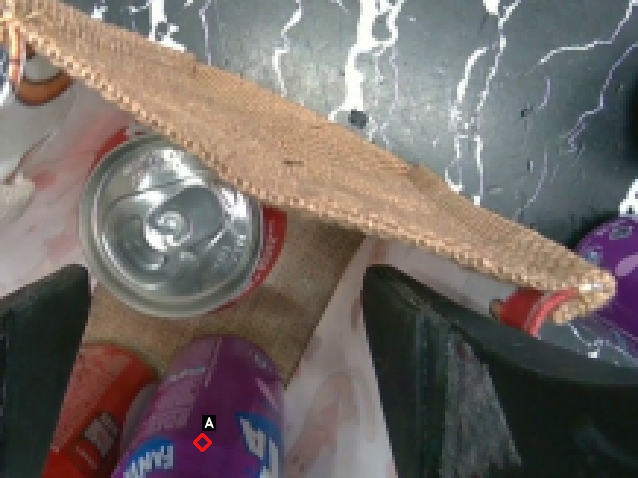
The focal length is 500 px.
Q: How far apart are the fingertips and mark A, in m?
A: Roughly 0.064 metres
